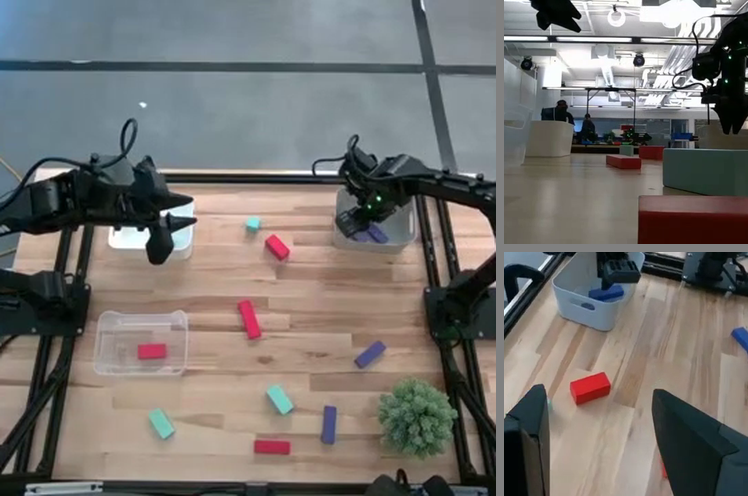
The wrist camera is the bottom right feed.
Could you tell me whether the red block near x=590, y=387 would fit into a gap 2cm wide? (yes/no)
No.
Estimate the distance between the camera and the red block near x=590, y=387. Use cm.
42.6
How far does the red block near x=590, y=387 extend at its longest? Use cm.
6.4
